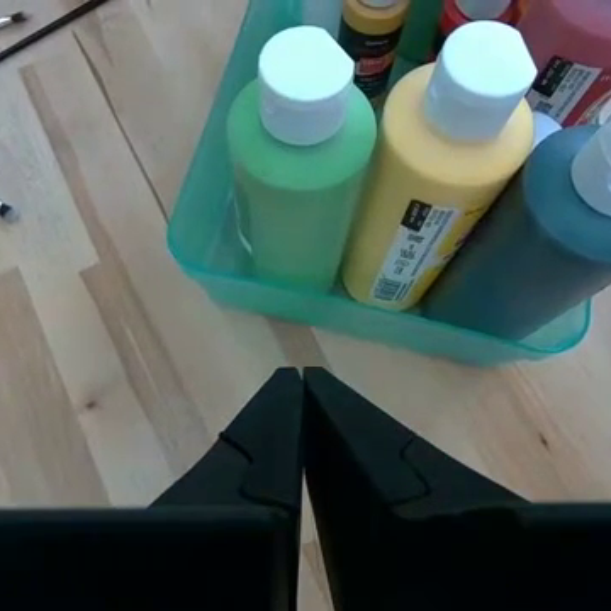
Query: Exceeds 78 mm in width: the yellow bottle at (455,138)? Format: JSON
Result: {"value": false}
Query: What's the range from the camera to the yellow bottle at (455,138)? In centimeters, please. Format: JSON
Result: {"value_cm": 16.8}
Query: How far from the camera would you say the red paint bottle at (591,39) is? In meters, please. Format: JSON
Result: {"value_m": 0.193}
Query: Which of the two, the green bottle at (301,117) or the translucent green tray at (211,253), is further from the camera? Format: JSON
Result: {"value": "translucent green tray"}
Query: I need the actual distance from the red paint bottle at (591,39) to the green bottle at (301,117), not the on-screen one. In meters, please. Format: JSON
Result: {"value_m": 0.120}
